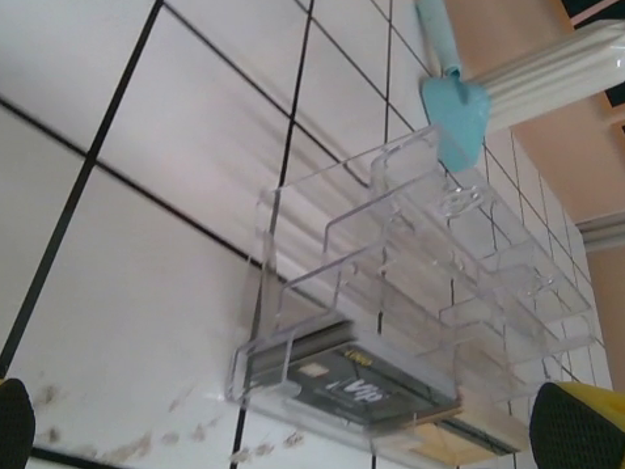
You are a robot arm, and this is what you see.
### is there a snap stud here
Nope

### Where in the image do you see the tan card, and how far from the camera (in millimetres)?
x=450, y=444, 291 mm

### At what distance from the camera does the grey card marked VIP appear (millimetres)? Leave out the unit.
233

